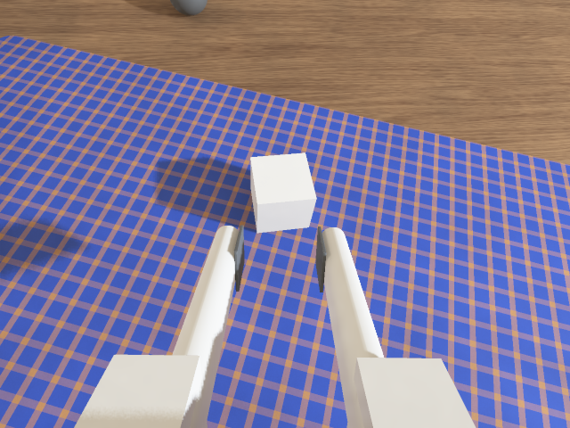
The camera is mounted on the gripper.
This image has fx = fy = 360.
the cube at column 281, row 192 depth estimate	24.6 centimetres
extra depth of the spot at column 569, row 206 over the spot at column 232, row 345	7.9 centimetres
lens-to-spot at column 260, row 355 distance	22.9 centimetres
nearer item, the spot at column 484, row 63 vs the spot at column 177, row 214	the spot at column 177, row 214
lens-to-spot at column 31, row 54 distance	35.9 centimetres
